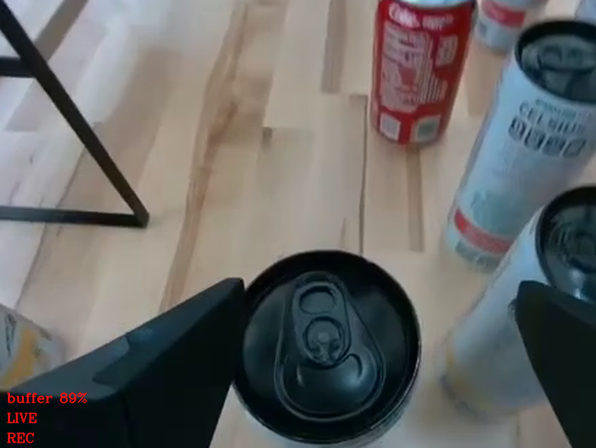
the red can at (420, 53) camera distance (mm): 275
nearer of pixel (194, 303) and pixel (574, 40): pixel (194, 303)
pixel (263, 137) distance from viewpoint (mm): 372
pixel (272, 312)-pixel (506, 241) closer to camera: pixel (272, 312)
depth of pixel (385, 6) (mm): 271
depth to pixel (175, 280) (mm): 309
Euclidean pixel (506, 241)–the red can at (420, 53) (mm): 129
